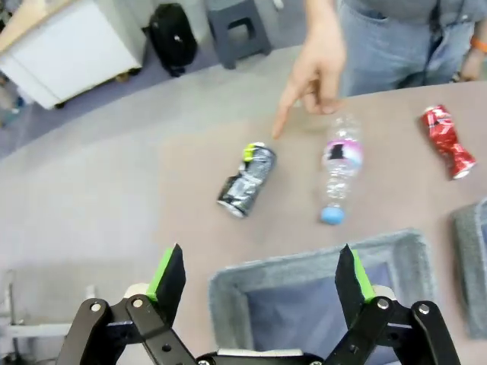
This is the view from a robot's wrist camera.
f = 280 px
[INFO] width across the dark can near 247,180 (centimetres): 4
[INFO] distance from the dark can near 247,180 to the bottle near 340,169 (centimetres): 14
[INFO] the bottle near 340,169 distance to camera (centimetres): 38
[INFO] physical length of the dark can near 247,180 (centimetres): 11
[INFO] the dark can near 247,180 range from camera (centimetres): 40
